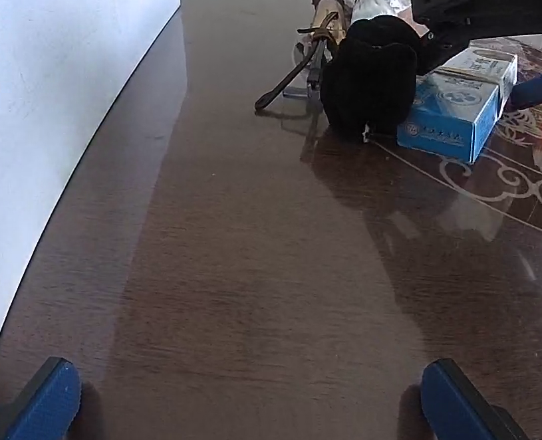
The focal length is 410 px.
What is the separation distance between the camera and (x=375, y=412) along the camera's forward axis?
0.338ft

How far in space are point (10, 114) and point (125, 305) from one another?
0.257 ft

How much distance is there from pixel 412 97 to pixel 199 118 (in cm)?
10.5

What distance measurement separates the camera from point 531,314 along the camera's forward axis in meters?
0.12

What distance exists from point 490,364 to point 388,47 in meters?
0.14

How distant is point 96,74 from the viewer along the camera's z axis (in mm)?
187

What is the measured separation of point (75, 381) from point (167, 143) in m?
0.12

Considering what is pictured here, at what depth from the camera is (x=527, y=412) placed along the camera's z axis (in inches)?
3.90

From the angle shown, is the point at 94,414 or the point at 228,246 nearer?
the point at 94,414

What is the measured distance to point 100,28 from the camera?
0.18 m

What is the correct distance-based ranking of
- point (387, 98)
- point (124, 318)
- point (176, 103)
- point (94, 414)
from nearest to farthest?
point (94, 414) < point (124, 318) < point (387, 98) < point (176, 103)

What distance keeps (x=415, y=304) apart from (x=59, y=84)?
16.4cm

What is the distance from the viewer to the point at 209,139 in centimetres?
18.9

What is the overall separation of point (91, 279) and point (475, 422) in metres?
0.12

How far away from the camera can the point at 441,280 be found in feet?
0.44

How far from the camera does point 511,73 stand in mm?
221

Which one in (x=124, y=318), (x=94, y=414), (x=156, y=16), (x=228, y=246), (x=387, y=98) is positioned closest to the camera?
(x=94, y=414)

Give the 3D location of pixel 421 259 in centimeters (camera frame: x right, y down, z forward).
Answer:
(5.5, 1.4, 14.1)

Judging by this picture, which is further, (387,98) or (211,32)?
(211,32)

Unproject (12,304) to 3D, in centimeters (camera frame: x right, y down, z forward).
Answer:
(-9.2, 2.9, 12.2)

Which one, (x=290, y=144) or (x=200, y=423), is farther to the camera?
(x=290, y=144)

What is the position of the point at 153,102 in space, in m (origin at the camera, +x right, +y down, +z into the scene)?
(-0.064, -0.066, 0.213)

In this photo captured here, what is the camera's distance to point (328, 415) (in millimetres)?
102
